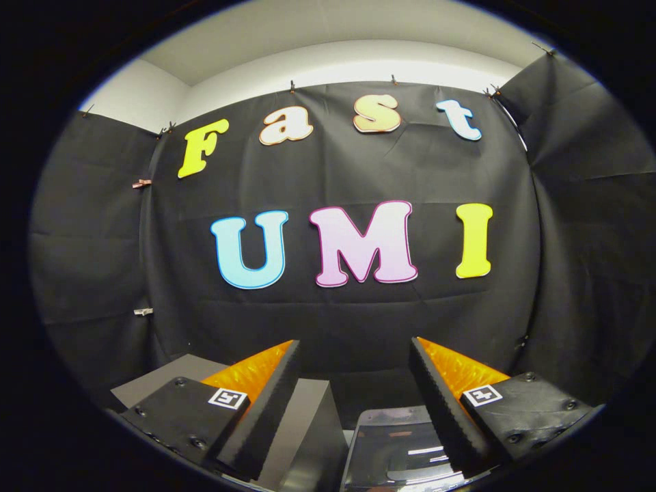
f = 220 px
[INFO] far object the surface at 430,303 vs the surface at 199,159: The surface at 199,159
[INFO] the surface at 242,356 distance to camera: 83 cm
[INFO] estimated depth of the surface at 516,282: 63 cm
[INFO] distance camera to the surface at 350,399: 73 cm
[INFO] distance camera to the surface at 324,119: 76 cm
